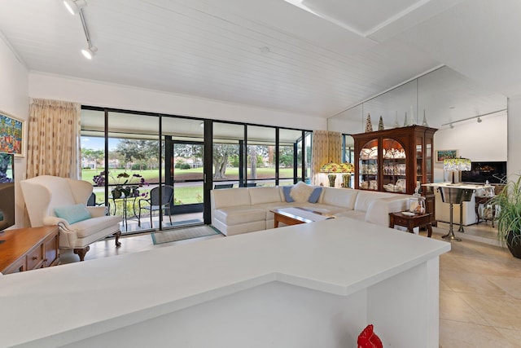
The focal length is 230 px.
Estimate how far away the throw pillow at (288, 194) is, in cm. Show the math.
Opposite edges: (287, 185), (289, 202)
True span ≈ 37.5 cm
Span in the image = √((289 − 287)² + (202 − 185)²) = 17 px
Depth = focal length × true span ÷ span in the image = 230 × 37.5 ÷ 17 = 507.4 cm
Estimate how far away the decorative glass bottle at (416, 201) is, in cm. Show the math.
Opposite edges: (418, 186), (418, 213)
True span ≈ 38.4 cm
Span in the image = 213 − 186 = 27 px
Depth = focal length × true span ÷ span in the image = 230 × 38.4 ÷ 27 = 327.1 cm
